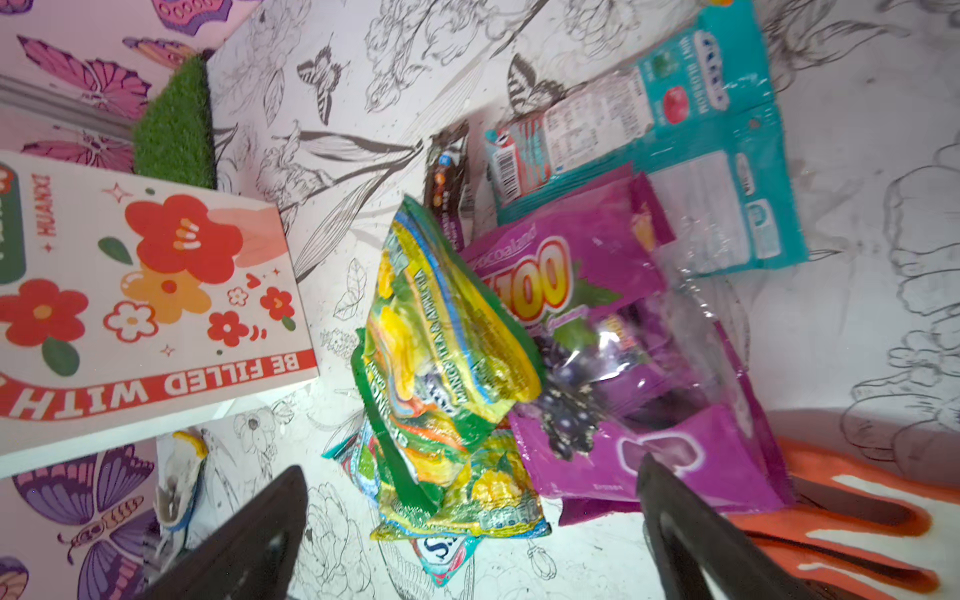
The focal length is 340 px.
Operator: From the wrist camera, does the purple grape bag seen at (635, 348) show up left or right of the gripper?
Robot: Right.
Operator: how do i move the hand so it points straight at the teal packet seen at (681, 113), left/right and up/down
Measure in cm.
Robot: Right by 11.0 cm, up by 8.8 cm.
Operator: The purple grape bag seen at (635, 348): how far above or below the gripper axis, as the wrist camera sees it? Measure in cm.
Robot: Up by 0.6 cm.
